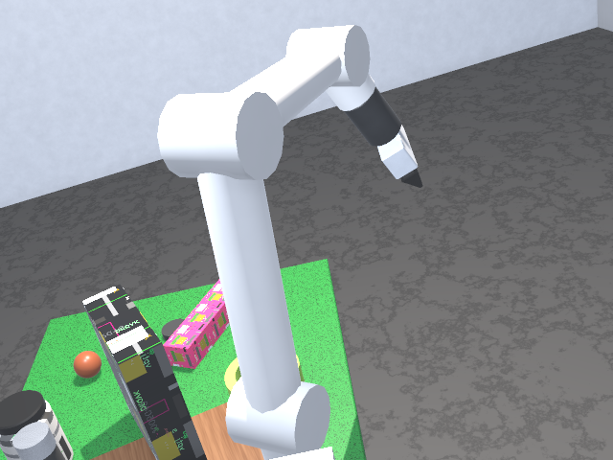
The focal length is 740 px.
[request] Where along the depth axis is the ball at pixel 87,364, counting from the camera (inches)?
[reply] about 45.1 inches
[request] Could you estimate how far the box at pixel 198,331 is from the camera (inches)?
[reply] about 45.1 inches
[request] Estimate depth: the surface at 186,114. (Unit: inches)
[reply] about 25.4 inches
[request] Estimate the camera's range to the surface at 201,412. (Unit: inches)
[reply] about 41.1 inches
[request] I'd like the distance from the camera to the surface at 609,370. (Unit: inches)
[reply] about 85.2 inches
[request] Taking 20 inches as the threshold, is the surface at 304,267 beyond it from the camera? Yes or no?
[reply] yes
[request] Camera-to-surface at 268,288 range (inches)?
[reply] about 27.8 inches
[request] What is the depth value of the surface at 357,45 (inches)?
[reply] about 37.5 inches
